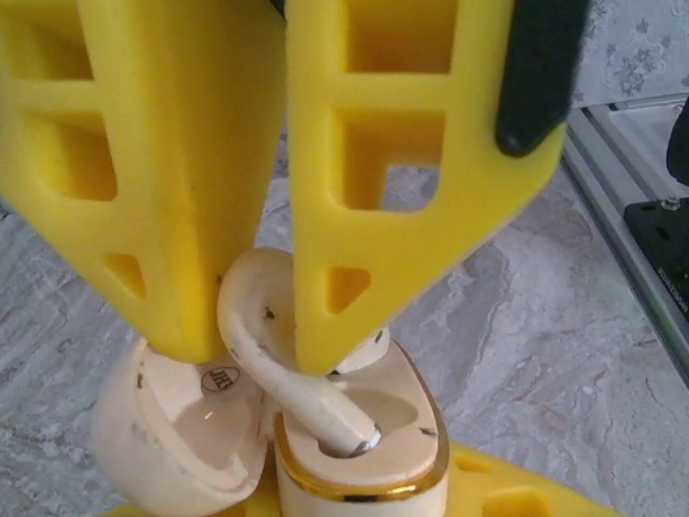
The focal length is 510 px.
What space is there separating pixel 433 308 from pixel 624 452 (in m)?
0.152

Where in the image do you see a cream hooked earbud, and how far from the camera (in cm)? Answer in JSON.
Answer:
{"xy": [306, 398], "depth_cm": 5.5}

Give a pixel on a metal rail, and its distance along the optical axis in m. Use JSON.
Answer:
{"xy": [658, 294], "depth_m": 0.350}

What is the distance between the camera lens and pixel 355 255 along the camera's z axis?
0.046 metres

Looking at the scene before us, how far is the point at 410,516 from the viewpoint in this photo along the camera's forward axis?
0.052 metres

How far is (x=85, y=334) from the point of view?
1.363 feet

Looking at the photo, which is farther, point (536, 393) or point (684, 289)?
point (684, 289)

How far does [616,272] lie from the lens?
376mm

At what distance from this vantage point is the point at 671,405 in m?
0.286

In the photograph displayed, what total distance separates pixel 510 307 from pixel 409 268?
13.37 inches

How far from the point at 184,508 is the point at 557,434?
0.901ft

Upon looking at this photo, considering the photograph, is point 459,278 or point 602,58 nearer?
point 459,278

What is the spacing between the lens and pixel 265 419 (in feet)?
0.206

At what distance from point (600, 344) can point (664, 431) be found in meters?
0.067

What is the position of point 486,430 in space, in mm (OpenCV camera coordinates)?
(82, 99, 290)

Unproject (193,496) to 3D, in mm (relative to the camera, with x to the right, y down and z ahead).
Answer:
(-16, 26, 53)

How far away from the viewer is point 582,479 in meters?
0.259

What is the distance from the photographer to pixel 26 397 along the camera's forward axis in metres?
0.370

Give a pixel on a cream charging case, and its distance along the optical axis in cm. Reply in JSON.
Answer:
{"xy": [364, 515], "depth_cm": 5.1}

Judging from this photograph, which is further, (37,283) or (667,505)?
(37,283)
